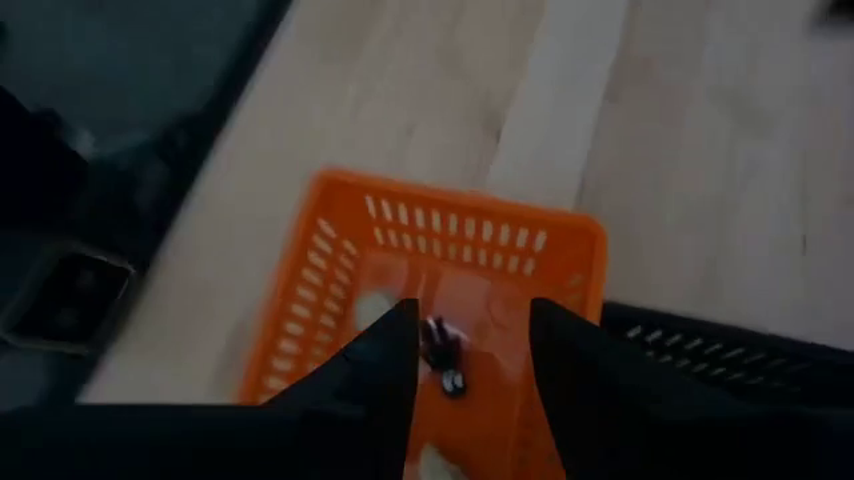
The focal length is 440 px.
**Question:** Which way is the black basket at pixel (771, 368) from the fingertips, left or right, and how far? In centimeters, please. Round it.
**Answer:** right: 11

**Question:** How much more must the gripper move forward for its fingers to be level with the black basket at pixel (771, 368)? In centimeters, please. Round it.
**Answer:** 4

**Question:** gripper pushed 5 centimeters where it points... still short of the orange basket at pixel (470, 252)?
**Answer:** Yes

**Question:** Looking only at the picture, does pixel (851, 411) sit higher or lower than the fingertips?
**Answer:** Lower

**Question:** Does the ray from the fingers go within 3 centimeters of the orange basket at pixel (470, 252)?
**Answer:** Yes

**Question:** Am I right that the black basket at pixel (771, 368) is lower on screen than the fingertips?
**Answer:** Yes

